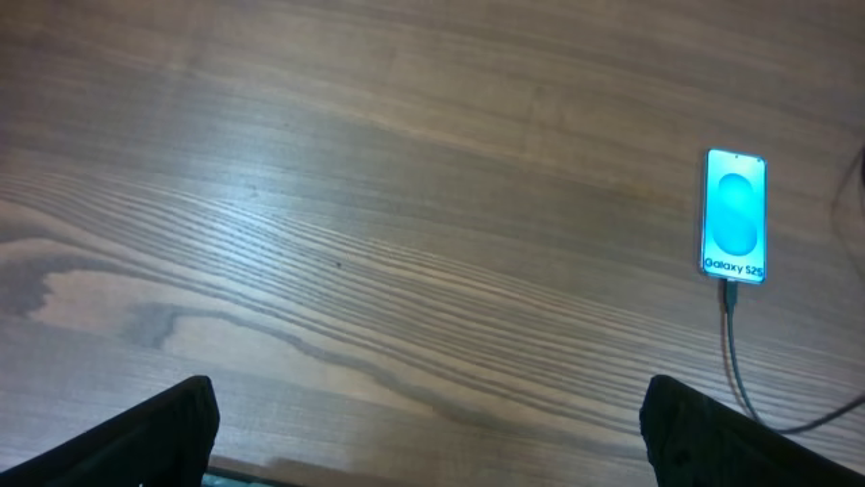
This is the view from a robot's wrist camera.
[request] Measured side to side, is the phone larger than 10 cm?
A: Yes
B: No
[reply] B
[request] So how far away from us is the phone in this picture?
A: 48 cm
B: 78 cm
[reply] A
